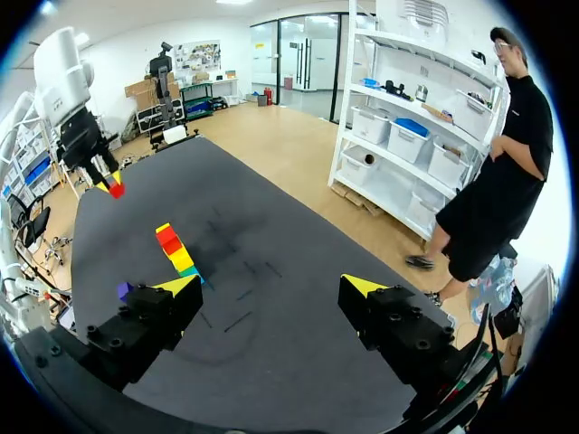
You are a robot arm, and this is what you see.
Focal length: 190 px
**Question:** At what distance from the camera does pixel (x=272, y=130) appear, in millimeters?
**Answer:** 2642 mm

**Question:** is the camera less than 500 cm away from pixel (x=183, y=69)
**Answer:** yes

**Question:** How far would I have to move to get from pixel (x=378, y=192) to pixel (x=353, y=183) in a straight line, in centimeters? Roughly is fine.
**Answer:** 23 cm

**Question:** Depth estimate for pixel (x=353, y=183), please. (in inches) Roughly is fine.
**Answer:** 60 in

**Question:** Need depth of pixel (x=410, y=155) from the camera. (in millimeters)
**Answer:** 1018 mm

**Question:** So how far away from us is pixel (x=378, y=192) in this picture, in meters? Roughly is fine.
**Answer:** 1.43 m

